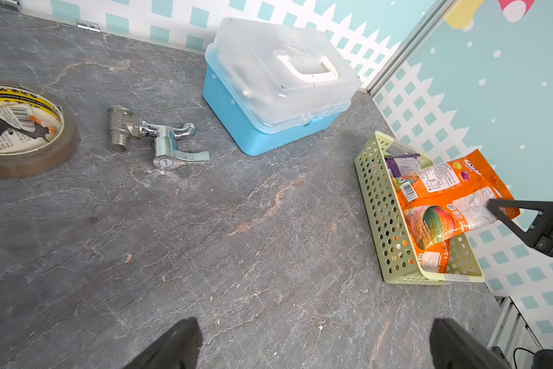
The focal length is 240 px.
(1) By how much should the gripper move forward to bring its tips level with the metal valve at (x=127, y=125)?
A) 34.0 centimeters B) 16.7 centimeters C) 48.5 centimeters D) 23.8 centimeters
Solution: D
(2) Does the basket at (x=400, y=266) lie on the left-hand or right-hand side of the gripper?
A) right B) left
Solution: A
(3) How far should the end effector advance along its axis to be level with the basket at (x=400, y=266)?
A) 9.3 centimeters B) 25.0 centimeters C) 15.2 centimeters
Solution: B
(4) To center the gripper on the metal valve at (x=127, y=125), go left or right?
A) right B) left
Solution: B
